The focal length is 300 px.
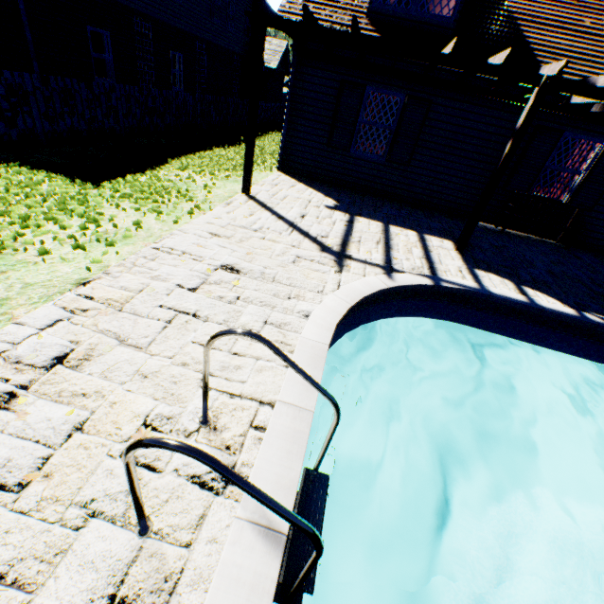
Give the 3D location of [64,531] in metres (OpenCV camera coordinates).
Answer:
(-1.22, 1.18, 1.55)

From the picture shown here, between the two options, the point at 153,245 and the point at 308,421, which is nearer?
the point at 308,421

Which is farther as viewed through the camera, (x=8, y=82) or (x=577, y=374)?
(x=8, y=82)

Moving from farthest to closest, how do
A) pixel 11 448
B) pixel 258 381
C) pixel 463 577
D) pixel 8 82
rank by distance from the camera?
1. pixel 8 82
2. pixel 463 577
3. pixel 258 381
4. pixel 11 448

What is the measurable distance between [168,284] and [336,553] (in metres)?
3.88

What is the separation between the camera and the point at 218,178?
6888 millimetres

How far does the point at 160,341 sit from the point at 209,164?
6.67 meters

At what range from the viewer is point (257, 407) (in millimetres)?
2371

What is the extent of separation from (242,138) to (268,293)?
1016 cm

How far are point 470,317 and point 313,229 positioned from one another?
319 cm

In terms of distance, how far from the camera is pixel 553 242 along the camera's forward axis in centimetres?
866

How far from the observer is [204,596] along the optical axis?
4.79 feet

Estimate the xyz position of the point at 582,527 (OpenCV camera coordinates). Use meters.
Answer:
(4.31, 3.47, 4.65)

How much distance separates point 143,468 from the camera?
1.86 metres

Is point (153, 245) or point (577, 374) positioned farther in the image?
point (577, 374)

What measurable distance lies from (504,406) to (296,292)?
16.8 ft

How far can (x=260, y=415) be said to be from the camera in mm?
2320

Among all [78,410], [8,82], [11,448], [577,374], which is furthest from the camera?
[8,82]

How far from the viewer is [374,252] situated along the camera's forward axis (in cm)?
546

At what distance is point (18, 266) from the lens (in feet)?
10.8

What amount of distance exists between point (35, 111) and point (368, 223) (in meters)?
7.78

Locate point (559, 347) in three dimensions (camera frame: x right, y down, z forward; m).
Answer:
(4.36, 0.78, 5.12)

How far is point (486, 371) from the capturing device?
569 centimetres
